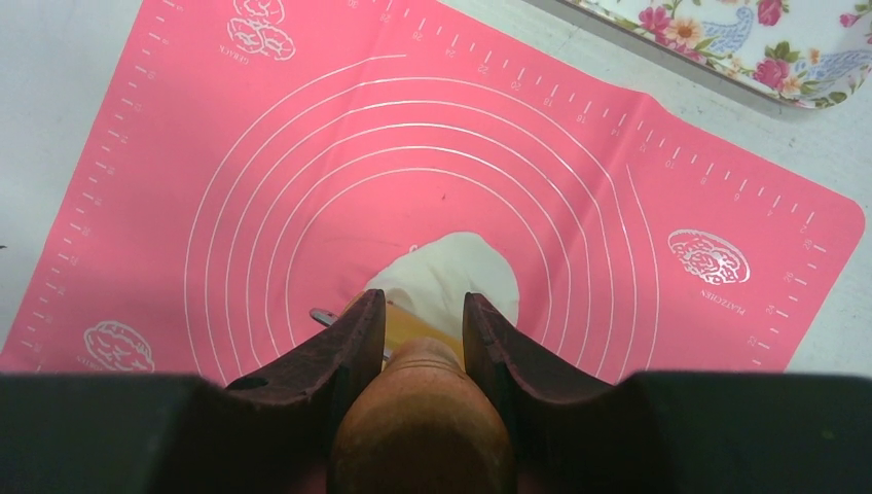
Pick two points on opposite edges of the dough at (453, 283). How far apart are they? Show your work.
Real size ≈ 5.4 cm
Endpoints: (430, 324), (480, 236)
Size in the image = √((480 - 430)² + (324 - 236)²) = 101 px
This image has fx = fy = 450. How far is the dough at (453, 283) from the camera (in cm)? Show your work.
Depth = focal length · real size / size in the image = 450 · 5.4 / 101 = 24.1 cm
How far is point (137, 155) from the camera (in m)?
0.248
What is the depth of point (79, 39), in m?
0.244
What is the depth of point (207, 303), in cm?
25.3
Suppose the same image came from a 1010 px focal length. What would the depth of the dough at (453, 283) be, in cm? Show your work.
Depth = focal length · real size / size in the image = 1010 · 5.4 / 101 = 54.0 cm
